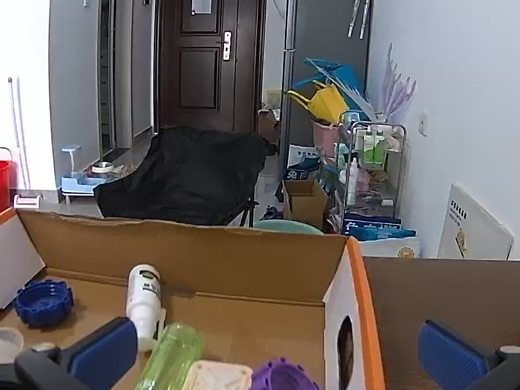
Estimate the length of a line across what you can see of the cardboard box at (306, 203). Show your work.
Physical size ≈ 20.9 cm
Opposite edges: (285, 203), (327, 204)
Size in the image = √((327 - 285)² + (204 - 203)²) = 42 px
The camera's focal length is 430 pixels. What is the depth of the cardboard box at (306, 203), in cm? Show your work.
Depth = focal length × physical size / size in the image = 430 × 20.9 / 42 = 214.0 cm
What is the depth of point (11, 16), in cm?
206.5
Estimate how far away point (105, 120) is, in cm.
338.6
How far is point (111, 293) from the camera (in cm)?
37.2
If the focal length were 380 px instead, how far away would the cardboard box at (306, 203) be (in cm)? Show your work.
Depth = focal length × physical size / size in the image = 380 × 20.9 / 42 = 189.1 cm
